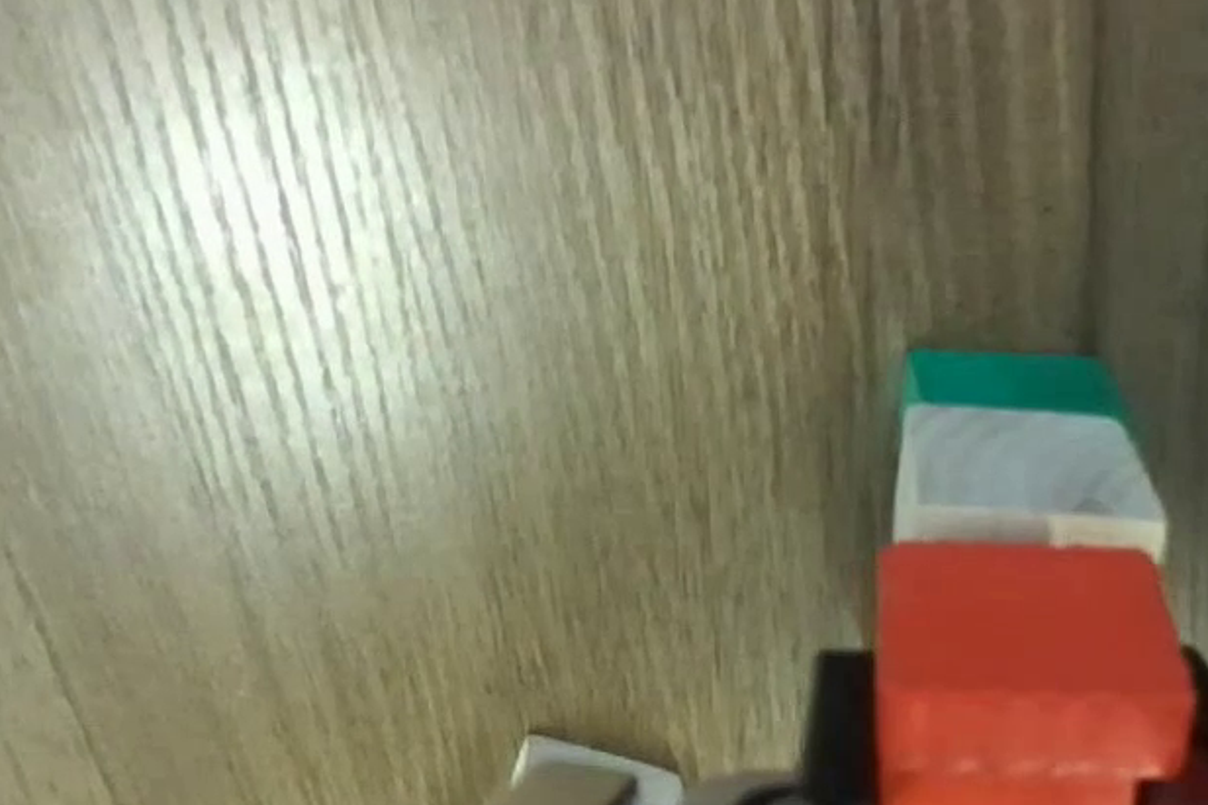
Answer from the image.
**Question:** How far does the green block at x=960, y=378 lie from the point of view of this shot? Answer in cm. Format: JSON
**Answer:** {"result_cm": 20.9}

